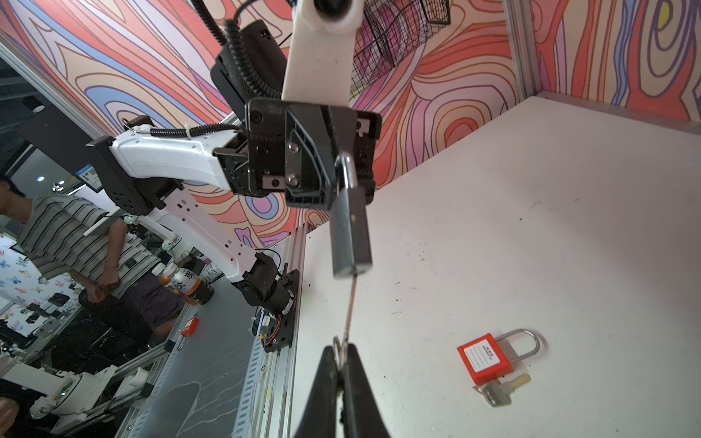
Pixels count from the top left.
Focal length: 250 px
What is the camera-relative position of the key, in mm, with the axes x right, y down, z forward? (185, 184, 280)
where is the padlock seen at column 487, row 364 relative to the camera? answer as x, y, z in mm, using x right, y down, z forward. (177, 159, 286)
